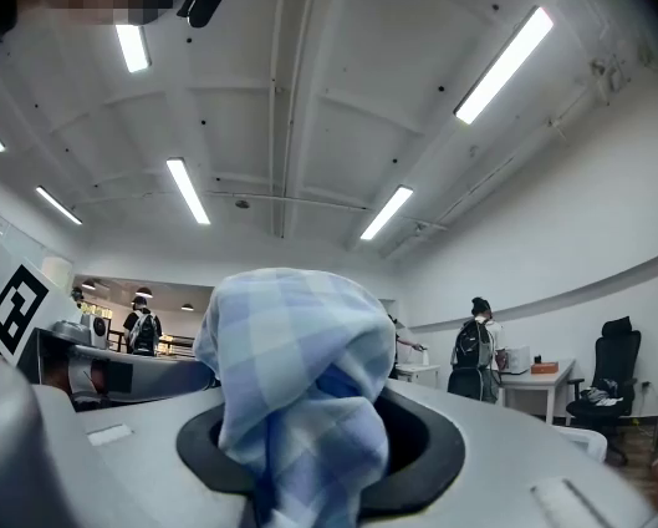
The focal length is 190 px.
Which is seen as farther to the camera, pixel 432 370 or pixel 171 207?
pixel 171 207

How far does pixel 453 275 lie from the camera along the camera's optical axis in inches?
109.91

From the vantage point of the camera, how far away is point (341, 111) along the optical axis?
176.0cm

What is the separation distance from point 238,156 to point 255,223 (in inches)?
61.95

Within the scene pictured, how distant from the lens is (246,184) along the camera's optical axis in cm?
274.7

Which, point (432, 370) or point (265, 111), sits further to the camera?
point (432, 370)

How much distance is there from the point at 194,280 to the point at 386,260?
13.688 feet

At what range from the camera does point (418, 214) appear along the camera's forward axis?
10.122 feet

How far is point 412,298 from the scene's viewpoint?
3.755m

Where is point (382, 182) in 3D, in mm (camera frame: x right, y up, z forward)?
(793, 1214, 2654)

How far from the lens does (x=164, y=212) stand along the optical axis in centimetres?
302.2

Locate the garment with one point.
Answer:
(297, 345)

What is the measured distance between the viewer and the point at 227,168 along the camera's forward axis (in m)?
2.453

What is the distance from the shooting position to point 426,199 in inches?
108.01

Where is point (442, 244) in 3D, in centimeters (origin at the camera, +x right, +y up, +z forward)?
(200.6, 36.5, 307.5)

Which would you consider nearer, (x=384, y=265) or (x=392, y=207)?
(x=392, y=207)

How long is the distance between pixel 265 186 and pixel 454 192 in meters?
2.835

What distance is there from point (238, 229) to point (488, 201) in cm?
444.5
